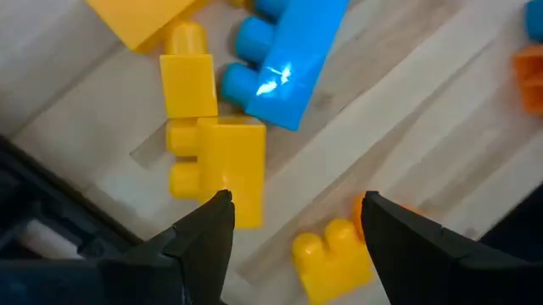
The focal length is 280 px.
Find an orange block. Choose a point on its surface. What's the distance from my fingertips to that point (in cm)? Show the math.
Where the fingertips would meet: pixel (299, 203), depth ≈ 11.0 cm
Orange block: pixel (529, 58), depth ≈ 25.0 cm
Forward = object depth − fingertip depth = 25.0 − 11.0 = 14.0 cm
Right of the fingertips ≈ 22.4 cm
Down from the fingertips ≈ -10.8 cm
Distance = √(forward² + right² + down²) = √(14.0² + 22.4² + (-10.8)²) = 28.5 cm
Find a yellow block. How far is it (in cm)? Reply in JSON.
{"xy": [226, 138], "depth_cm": 15.2}
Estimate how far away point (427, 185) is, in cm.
27.3
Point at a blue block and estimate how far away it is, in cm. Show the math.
Location: (285, 46)
Opposite edges: (238, 33), (322, 67)
Span in pixels = √((322 − 238)² + (67 − 33)²) = 91 px
Physical span ≈ 5.8 cm
Distance from the camera = focal length × physical span / span in pixels = 280 × 5.8 / 91 = 17.8 cm
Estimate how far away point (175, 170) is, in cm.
18.1
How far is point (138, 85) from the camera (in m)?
0.187
